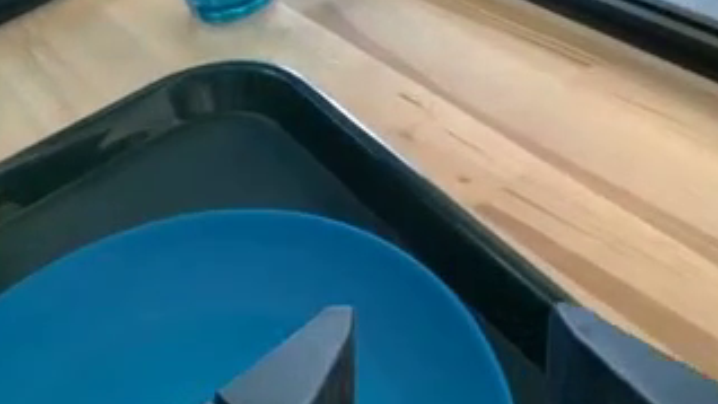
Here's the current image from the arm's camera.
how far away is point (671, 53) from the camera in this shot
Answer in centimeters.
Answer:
37.4 centimeters
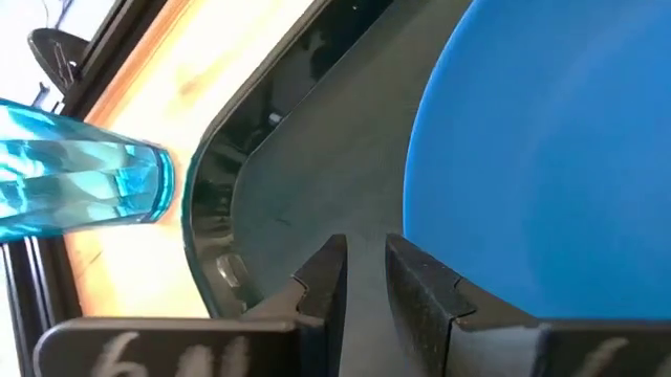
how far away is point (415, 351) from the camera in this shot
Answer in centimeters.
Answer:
7.6 centimeters
